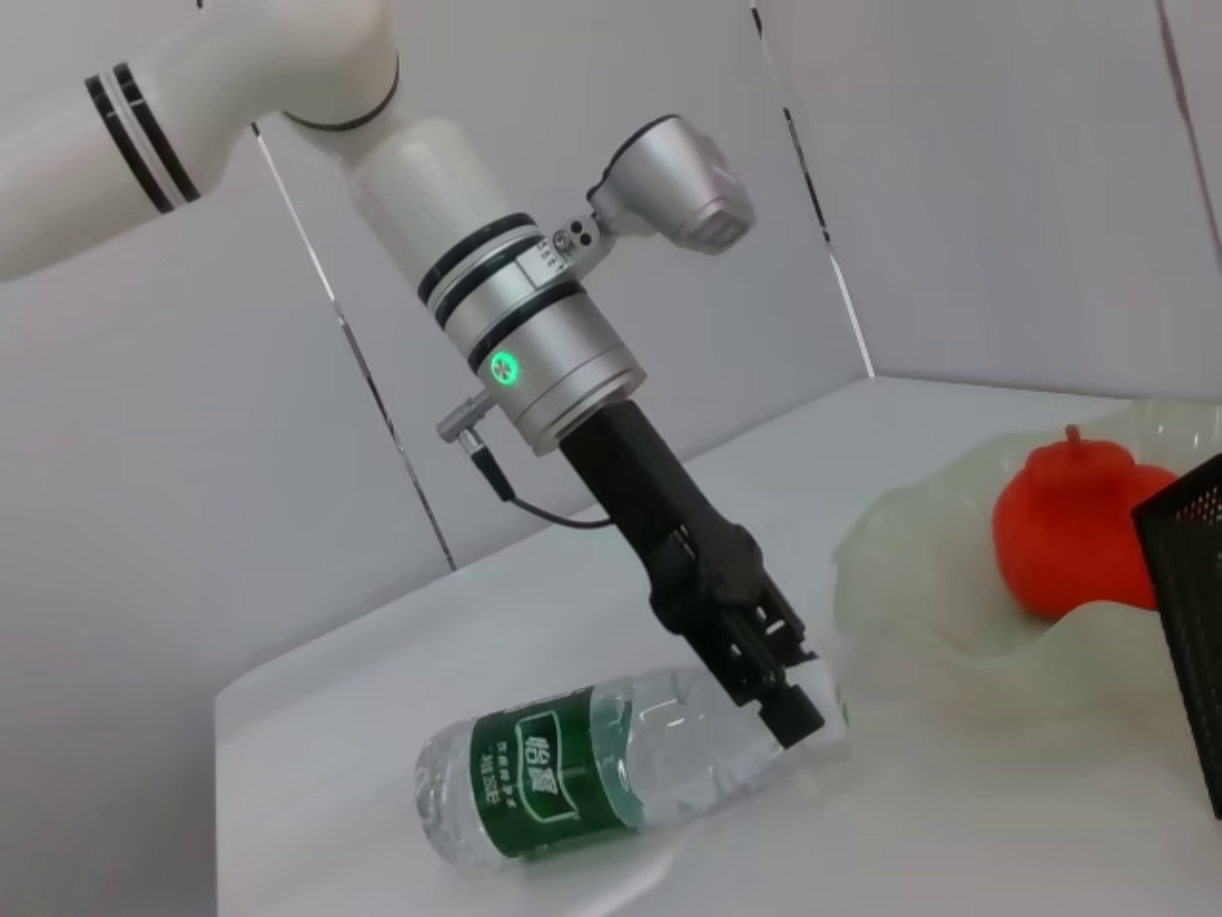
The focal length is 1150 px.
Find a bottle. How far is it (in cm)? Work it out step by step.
Position in the image: (652, 749)
Edges: (416, 804), (762, 725)
Apparent size = sqrt((762 - 416)^2 + (804 - 725)^2) = 355 px
Physical size ≈ 14.8 cm
Depth = focal length * physical size / apparent size = 1150 * 14.8 / 355 = 47.9 cm
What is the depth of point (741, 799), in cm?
47.2
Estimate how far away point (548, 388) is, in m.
0.429
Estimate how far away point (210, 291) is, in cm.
85.1
